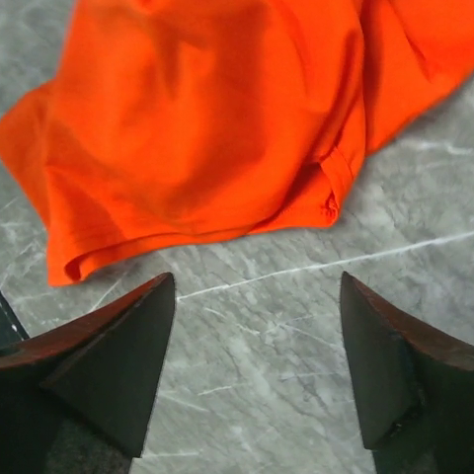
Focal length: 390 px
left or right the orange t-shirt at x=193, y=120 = Left
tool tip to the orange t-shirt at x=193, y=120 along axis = 11 centimeters
